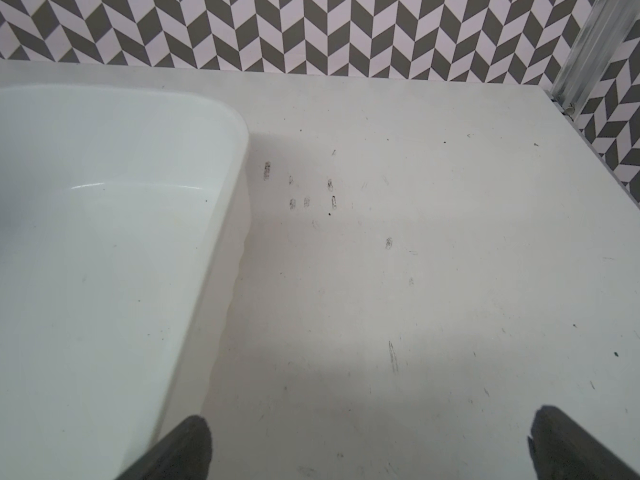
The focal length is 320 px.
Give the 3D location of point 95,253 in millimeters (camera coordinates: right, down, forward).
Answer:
(-149, 9, 227)

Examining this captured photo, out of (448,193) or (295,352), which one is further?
(448,193)

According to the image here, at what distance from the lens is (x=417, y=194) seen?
0.274 metres

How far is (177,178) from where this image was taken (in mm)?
259

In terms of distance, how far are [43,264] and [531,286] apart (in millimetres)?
324

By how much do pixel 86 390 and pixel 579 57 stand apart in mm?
575

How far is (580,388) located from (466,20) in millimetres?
387

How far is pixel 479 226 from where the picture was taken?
249 millimetres

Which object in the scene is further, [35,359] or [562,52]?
[562,52]

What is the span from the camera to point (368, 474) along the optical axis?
0.148 m

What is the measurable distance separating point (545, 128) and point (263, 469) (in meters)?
0.413

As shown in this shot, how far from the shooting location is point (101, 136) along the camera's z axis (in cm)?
23.6

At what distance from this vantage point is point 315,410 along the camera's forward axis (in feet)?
0.545

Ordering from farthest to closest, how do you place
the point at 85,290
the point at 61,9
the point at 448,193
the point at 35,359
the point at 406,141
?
the point at 61,9
the point at 406,141
the point at 448,193
the point at 85,290
the point at 35,359

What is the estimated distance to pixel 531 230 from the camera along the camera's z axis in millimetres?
247

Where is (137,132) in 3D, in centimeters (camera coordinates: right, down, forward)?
(-12.7, -7.0, 23.6)

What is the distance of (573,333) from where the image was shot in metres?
0.189

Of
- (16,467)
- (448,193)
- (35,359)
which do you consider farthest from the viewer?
(448,193)

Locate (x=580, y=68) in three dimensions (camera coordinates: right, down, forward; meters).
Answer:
(0.334, -0.207, 0.386)

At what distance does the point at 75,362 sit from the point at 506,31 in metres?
0.511

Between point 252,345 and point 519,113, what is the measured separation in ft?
1.275

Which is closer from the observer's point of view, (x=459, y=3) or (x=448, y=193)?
(x=448, y=193)

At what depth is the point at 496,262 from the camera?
0.226 m
